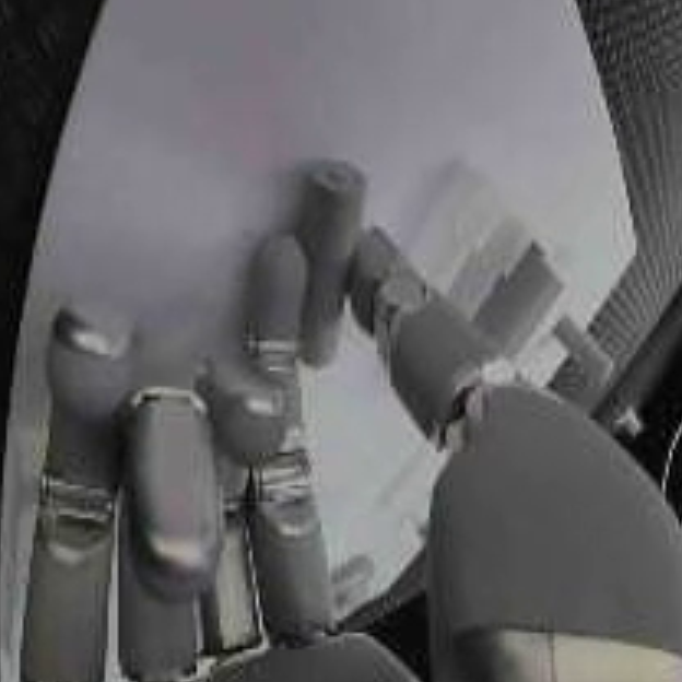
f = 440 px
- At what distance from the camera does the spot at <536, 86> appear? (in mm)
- 145 millimeters
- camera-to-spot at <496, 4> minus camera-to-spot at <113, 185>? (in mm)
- 30 millimeters
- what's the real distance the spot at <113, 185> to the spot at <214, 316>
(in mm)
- 44 millimeters
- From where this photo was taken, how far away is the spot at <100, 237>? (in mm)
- 90 millimeters
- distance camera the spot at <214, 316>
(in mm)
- 121 millimeters
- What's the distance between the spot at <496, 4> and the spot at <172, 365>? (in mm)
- 129 millimeters
